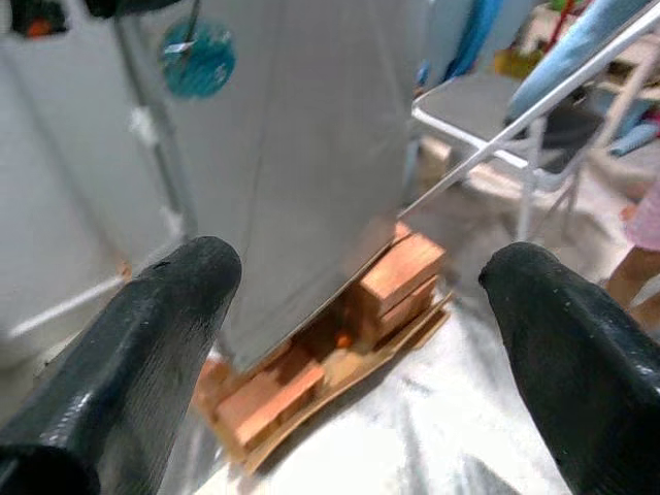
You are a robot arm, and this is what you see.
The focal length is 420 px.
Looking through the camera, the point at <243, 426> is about 30 in away.
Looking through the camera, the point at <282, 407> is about 31 in away.
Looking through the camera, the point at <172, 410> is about 3 in away.
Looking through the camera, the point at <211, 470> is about 31 in away.
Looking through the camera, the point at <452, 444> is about 32 in away.
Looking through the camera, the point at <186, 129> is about 16 in away.
